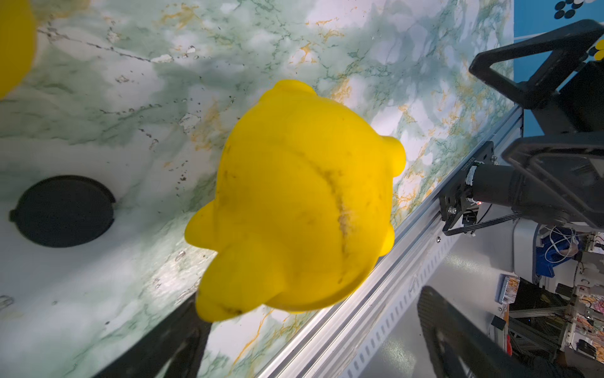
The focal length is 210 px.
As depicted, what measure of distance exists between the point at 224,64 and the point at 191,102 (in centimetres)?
3.4

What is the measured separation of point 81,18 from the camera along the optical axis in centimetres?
10.7

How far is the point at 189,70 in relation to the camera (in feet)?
0.45

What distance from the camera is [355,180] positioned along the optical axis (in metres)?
0.09

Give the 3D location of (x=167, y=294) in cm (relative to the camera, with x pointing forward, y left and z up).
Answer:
(14.4, 9.8, -7.4)

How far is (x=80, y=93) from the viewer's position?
0.11 m

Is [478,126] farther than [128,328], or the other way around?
[478,126]

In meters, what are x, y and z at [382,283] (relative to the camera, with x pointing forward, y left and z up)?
(0.280, -0.094, -0.131)

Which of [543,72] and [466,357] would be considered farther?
[543,72]

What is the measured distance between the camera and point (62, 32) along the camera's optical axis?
0.343 ft

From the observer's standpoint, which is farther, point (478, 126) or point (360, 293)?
point (478, 126)

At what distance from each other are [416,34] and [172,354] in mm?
340

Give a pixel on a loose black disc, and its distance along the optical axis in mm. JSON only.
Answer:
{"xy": [63, 211], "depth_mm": 109}

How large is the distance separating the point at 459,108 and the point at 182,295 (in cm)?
42.5

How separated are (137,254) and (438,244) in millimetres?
398

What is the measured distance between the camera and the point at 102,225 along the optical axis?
118mm

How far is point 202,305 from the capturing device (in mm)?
72

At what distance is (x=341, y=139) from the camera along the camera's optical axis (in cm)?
8.9
